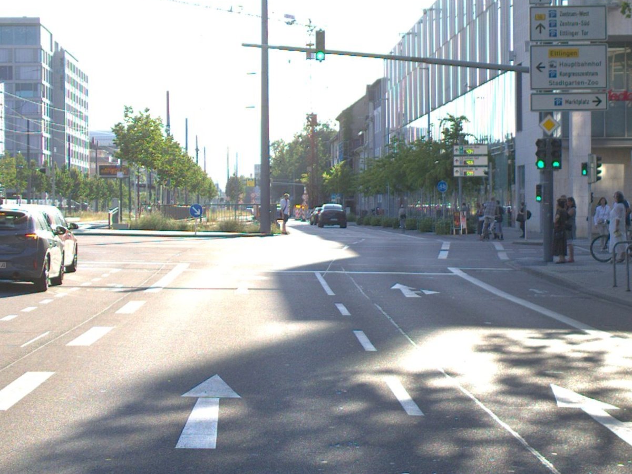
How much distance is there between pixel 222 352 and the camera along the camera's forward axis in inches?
737

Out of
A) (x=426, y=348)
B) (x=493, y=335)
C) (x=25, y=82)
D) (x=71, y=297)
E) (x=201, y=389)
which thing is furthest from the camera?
(x=25, y=82)

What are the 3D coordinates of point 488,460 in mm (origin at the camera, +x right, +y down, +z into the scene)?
(1068, 1373, 11212)

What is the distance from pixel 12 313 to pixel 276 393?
1043 cm

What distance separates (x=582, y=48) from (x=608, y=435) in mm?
36029

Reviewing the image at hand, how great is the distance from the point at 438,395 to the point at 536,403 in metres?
0.85

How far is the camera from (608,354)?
65.9 ft

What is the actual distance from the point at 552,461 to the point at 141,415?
10.9ft

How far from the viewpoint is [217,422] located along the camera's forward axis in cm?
1285

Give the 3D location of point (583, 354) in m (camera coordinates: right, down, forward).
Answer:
(2.96, 1.29, 20.04)

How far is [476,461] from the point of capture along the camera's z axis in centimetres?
1116

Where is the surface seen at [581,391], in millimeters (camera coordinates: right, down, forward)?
(2325, 1345, 15880)

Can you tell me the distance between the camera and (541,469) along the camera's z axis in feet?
35.7

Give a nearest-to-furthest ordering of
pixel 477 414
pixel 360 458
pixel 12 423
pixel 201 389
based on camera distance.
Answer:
1. pixel 360 458
2. pixel 12 423
3. pixel 477 414
4. pixel 201 389

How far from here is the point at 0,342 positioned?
19.7m

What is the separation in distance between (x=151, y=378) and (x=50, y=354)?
8.16 feet

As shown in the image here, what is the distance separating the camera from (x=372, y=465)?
36.0ft

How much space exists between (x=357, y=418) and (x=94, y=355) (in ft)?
18.1

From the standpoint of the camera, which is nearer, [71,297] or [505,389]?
[505,389]

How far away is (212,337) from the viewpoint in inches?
823

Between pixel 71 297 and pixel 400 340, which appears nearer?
pixel 400 340

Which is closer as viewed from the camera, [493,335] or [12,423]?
[12,423]

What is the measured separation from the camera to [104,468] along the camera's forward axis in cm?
1052
